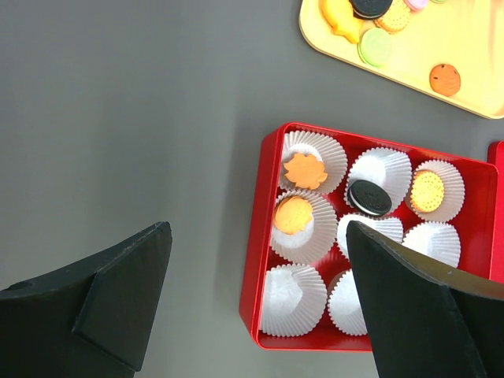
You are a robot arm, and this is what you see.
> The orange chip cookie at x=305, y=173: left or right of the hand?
right
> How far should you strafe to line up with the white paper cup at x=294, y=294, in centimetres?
right by 3.9cm
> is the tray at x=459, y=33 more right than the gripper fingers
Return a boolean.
true
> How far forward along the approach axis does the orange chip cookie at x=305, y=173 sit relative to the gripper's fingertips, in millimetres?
approx. 133mm
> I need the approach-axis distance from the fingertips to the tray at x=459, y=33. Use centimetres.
approx. 32.2cm
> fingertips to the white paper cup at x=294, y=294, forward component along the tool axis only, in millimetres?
approx. 41mm
